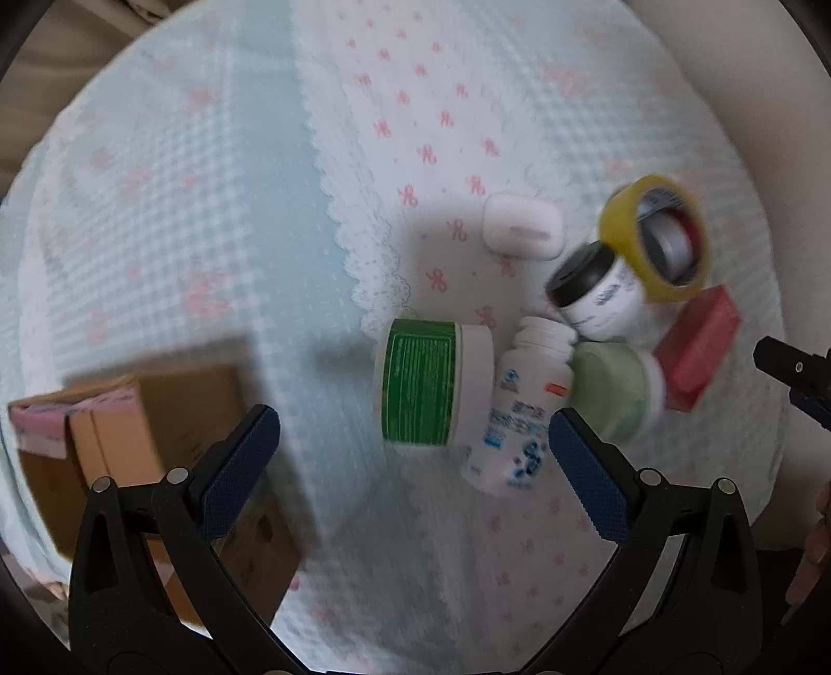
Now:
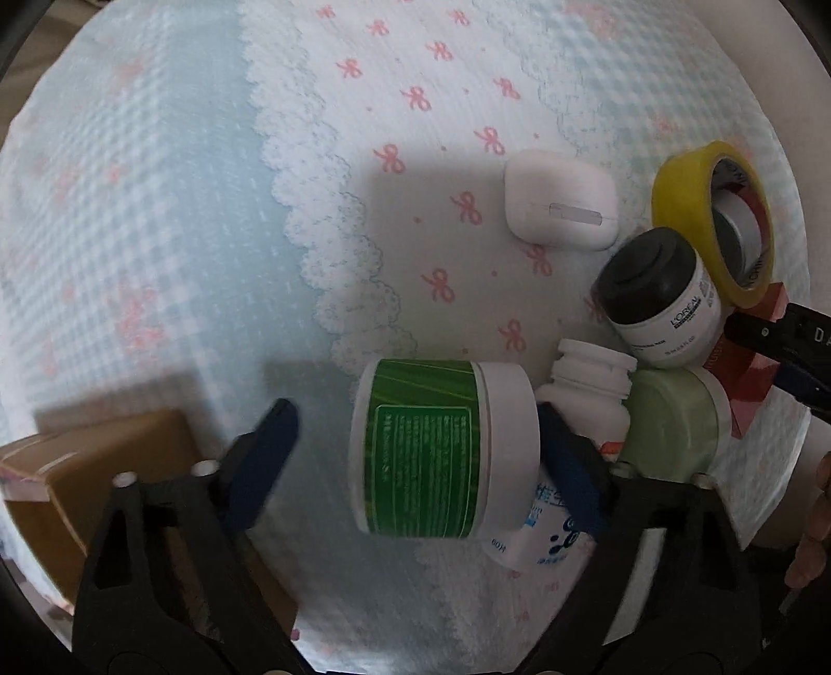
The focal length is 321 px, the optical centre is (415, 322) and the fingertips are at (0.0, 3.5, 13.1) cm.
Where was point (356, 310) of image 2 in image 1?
[380, 294]
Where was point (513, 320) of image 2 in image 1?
[486, 305]
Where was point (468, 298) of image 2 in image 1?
[455, 290]
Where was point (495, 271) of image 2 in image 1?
[474, 272]
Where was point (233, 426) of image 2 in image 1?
[277, 377]
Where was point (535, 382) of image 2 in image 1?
[499, 344]
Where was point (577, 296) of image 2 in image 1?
[533, 290]
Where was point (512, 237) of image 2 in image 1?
[487, 250]
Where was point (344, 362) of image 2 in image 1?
[369, 330]
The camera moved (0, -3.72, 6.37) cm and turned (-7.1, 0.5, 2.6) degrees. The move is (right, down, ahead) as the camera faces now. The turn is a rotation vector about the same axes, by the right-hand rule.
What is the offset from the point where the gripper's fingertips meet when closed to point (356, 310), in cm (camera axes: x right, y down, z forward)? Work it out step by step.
Match in image 1: (380, 294)
Lens distortion: small
With the camera's turn undone = (380, 294) rotated by (7.1, -0.5, -2.6) degrees = (374, 255)
Shift in y = 255 − 310 = -55 px
Pixels from centre = 255 − 322 = -67 px
Depth = (focal length × move down − pixels from centre × move ahead) / shift = (321 × (-3.72) − (-67) × 6.37) / (-55) = (-1194.12 − (-426.79)) / (-55) = -767.33 / (-55) = 14.0 cm
Right of the camera = (x − centre x) × depth / focal length = (356 − 415) × 14.0 / 321 = -2.6 cm
Down from the camera = (y − centre y) × depth / focal length = (310 − 322) × 14.0 / 321 = -0.5 cm
Offset = (right, down, depth) − fingertips = (-2.6, -0.5, 14.0) − (0.0, 3.5, 13.1) = (-2.6, -4.0, 0.9) cm
If I closed now, would that point be between the fingertips? no
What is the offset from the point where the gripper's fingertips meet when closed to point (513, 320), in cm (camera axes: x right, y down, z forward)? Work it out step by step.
Match in image 1: (486, 305)
Lens distortion: small
With the camera's turn undone = (486, 305) rotated by (7.1, -0.5, -2.6) degrees = (482, 262)
Shift in y = 262 − 320 = -58 px
Pixels from centre = 262 − 322 = -60 px
Depth = (focal length × move down − pixels from centre × move ahead) / shift = (321 × (-3.72) − (-60) × 6.37) / (-58) = (-1194.12 − (-382.2)) / (-58) = -811.92 / (-58) = 14.0 cm
Right of the camera ≈ 4.4 cm
Down from the camera ≈ -0.1 cm
Offset = (right, down, depth) − fingertips = (4.4, -0.1, 14.0) − (0.0, 3.5, 13.1) = (4.4, -3.6, 0.9) cm
If I closed now, would that point be between the fingertips? no
